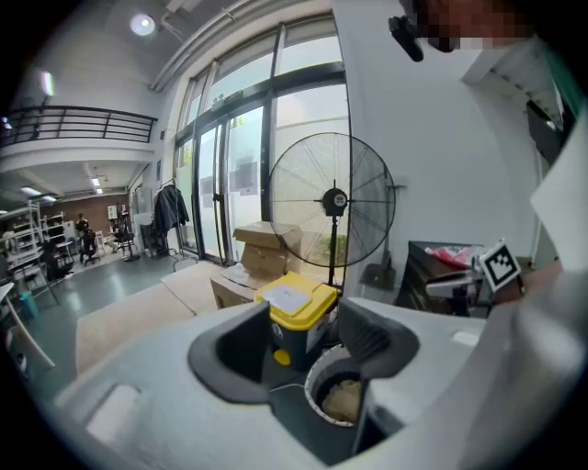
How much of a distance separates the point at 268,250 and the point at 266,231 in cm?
17.0

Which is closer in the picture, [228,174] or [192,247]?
[228,174]

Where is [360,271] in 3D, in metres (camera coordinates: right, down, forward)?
(0.494, 0.324, 1.070)

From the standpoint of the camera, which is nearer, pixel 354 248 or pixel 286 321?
pixel 286 321

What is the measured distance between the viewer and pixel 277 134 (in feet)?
4.750

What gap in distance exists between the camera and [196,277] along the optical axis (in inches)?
65.93

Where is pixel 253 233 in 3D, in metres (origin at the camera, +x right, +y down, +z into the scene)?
(-0.396, 0.012, 1.117)

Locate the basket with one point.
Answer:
(316, 378)

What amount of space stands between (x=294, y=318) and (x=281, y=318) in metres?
0.062

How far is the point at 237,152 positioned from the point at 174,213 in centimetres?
148.4

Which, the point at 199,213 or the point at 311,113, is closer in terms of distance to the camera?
the point at 311,113

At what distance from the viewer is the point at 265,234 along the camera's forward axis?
1074 millimetres

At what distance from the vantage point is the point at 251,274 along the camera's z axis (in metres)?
1.051

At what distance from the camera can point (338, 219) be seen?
90.1 cm

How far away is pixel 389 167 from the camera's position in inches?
33.90

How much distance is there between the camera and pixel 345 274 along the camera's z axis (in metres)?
1.126

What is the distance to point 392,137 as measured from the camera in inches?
31.33

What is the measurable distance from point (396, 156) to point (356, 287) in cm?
110.2
